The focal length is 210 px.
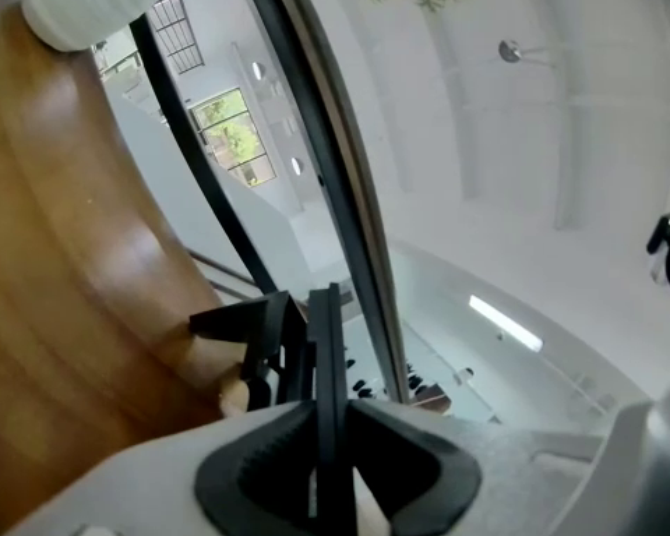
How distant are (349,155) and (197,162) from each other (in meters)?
0.251

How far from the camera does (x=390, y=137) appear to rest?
4.241 m

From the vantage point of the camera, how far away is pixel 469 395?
2.958m

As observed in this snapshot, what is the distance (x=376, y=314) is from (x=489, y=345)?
3.994 metres

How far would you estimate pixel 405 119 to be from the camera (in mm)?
3681

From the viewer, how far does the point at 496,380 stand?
2851 mm

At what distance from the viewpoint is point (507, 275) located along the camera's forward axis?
1.839 m

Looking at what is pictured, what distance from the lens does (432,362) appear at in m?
3.635

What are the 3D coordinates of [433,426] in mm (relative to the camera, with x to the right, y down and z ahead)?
(36, 55, 59)

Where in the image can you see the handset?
(271, 325)

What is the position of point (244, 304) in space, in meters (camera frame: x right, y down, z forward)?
(-0.077, 0.031, 0.170)

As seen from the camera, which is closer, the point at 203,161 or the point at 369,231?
the point at 203,161

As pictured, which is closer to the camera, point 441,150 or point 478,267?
point 478,267

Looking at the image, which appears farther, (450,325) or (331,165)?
(450,325)

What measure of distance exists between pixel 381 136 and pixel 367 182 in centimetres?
497.7

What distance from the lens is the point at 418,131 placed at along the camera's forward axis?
3.636 meters

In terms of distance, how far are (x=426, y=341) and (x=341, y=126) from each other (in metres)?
4.407

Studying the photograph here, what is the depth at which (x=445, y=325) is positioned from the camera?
12.603 ft
